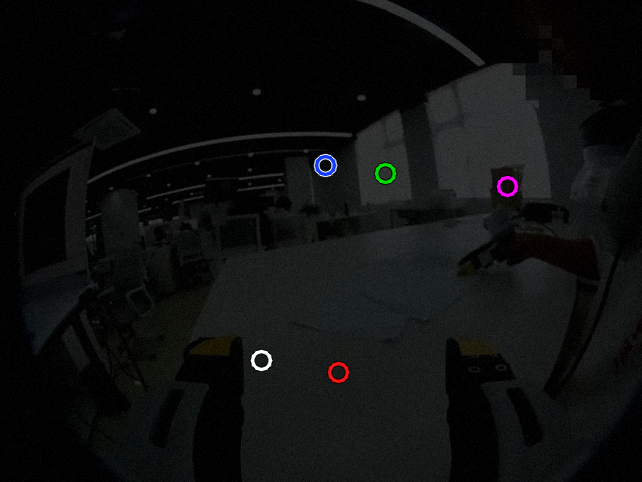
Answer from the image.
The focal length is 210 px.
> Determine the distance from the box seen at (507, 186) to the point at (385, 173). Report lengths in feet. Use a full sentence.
The 3D distance between the box seen at (507, 186) and the point at (385, 173) comes to 9.9 feet.
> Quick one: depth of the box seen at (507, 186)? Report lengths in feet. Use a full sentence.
The range from the camera to the box seen at (507, 186) is 4.2 feet.
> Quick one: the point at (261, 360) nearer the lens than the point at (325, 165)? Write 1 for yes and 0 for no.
1
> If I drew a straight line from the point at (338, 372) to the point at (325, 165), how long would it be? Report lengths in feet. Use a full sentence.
The actual distance between the point at (338, 372) and the point at (325, 165) is close to 22.4 feet.
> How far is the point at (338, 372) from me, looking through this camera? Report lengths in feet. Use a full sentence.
Looking through the camera, the point at (338, 372) is about 0.7 feet away.
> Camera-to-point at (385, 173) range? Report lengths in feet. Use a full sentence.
The z-distance from the camera to the point at (385, 173) is 13.5 feet.
